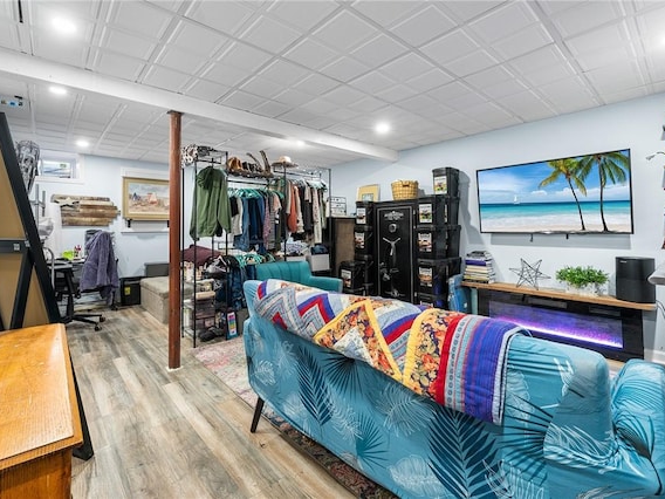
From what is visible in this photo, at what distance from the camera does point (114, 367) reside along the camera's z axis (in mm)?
3022

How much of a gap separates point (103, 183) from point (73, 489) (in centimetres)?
535

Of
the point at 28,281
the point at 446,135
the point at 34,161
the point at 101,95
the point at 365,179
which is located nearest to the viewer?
the point at 28,281

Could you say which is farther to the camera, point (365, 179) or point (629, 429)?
point (365, 179)

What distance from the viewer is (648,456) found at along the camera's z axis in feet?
2.99

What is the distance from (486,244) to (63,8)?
4.95 meters

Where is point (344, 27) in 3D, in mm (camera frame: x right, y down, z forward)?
(80, -1531, 2274)

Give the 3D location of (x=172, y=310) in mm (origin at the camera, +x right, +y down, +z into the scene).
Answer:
(-1515, 581, 3036)

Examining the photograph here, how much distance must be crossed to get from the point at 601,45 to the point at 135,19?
3.34m

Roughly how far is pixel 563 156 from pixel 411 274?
2.33 m

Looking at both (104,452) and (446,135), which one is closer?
(104,452)

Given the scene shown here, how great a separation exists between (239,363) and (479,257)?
135 inches

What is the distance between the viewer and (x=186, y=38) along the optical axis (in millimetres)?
2327

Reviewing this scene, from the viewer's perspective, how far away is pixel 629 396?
3.90ft

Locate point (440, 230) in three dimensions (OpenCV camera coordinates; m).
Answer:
(1.48, -0.27, 4.60)

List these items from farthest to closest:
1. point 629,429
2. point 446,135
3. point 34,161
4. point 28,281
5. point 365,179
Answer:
1. point 365,179
2. point 446,135
3. point 34,161
4. point 28,281
5. point 629,429

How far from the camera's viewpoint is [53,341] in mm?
1119

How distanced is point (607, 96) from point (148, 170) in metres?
6.80

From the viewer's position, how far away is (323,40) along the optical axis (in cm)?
242

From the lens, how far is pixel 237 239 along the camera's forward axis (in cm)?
414

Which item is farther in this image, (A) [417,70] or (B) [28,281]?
(A) [417,70]

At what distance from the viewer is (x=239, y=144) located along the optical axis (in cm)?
503

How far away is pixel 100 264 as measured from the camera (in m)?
4.63
